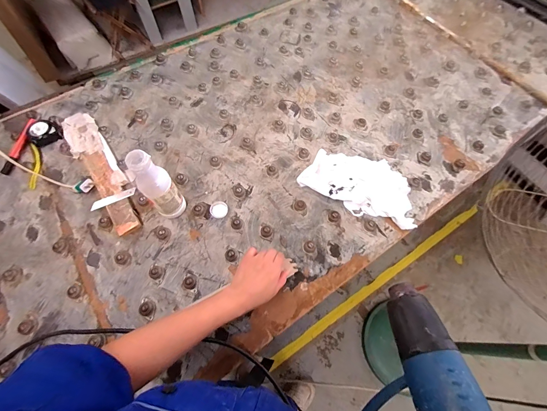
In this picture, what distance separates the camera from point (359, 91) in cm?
76.9

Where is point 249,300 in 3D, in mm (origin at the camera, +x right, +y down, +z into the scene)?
(-38, 153, 446)

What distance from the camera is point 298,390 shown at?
3.500 feet

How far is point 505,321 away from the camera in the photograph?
3.546 ft

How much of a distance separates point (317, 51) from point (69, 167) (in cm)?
74.4

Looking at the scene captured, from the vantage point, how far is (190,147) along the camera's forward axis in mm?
692

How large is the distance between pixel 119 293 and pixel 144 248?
0.097 meters

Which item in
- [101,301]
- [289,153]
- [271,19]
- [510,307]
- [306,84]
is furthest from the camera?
[510,307]

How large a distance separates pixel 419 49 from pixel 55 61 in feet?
6.503

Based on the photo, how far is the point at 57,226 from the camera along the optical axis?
604mm

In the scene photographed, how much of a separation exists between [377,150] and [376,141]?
0.028 metres

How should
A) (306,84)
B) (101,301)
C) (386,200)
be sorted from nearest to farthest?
1. (101,301)
2. (386,200)
3. (306,84)

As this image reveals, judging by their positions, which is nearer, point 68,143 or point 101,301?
point 101,301

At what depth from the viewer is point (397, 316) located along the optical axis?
34.4 cm

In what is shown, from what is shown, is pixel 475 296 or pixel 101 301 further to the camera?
pixel 475 296

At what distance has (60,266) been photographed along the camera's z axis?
572 millimetres

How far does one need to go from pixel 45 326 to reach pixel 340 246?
1.979 feet

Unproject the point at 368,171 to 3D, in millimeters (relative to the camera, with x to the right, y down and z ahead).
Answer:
(230, -82, 662)

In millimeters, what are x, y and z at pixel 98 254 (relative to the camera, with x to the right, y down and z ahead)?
(-371, 104, 584)

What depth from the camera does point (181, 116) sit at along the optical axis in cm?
72.5

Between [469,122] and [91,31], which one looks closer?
[469,122]

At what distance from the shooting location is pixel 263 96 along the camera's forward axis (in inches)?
29.93

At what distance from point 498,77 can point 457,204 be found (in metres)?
0.662
